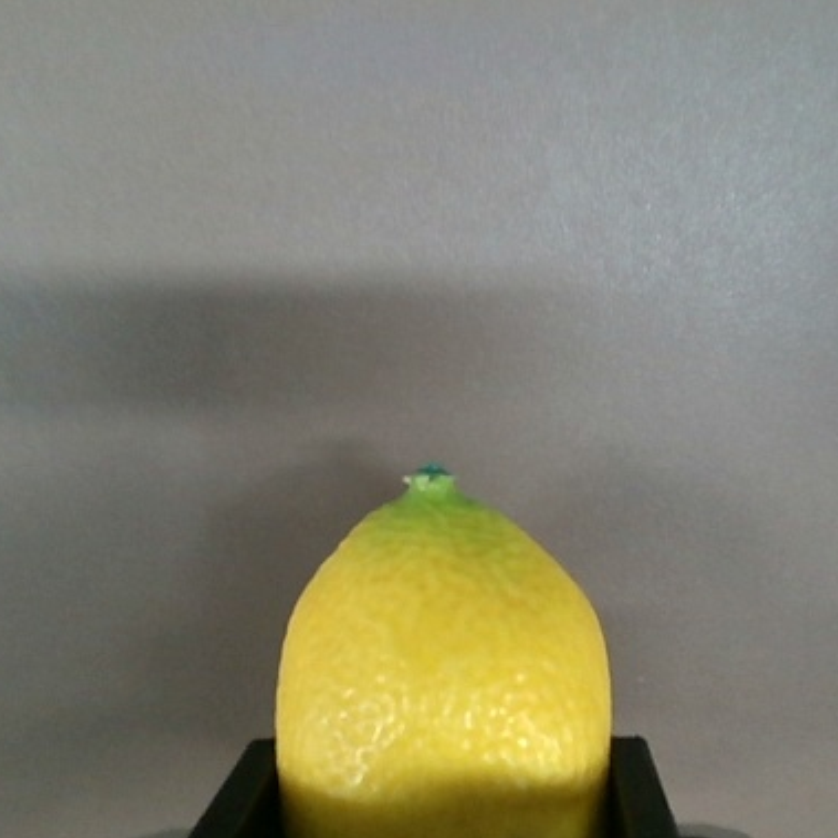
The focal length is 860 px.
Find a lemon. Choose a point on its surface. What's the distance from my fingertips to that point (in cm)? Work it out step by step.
Where the fingertips would meet: at (448, 772), depth ~ 16.4 cm
Lemon: at (443, 724), depth ~ 13.1 cm
Forward = object depth - fingertip depth = 13.1 - 16.4 = -3.3 cm
Right of the fingertips ~ 0.1 cm
Down from the fingertips ~ -1.9 cm
Straight-line distance = sqrt(forward**2 + right**2 + down**2) = sqrt((-3.3)**2 + 0.1**2 + (-1.9)**2) = 3.8 cm
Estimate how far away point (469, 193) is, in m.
0.194
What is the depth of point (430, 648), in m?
0.136
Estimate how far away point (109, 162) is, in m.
0.190
